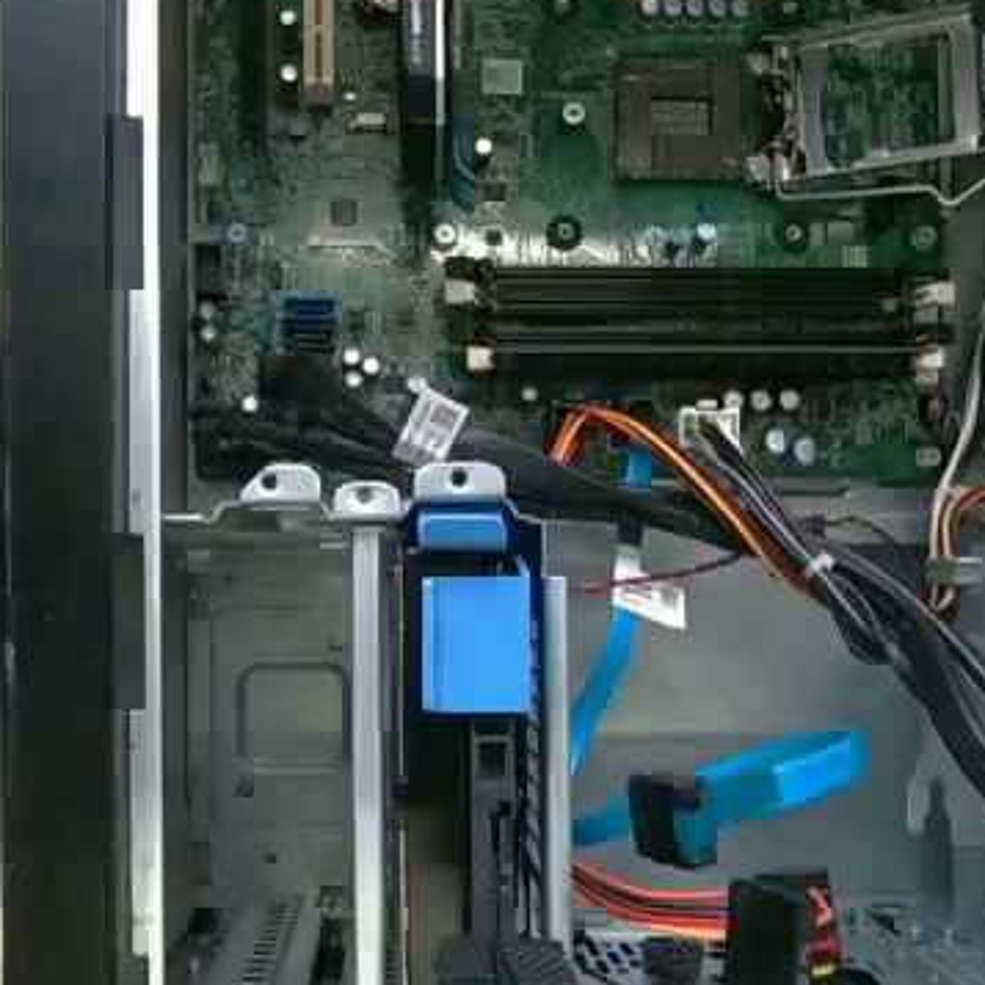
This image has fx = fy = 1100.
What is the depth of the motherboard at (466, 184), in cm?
34.9
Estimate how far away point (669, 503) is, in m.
0.300
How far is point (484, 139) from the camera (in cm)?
34.3
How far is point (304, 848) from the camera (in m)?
0.362
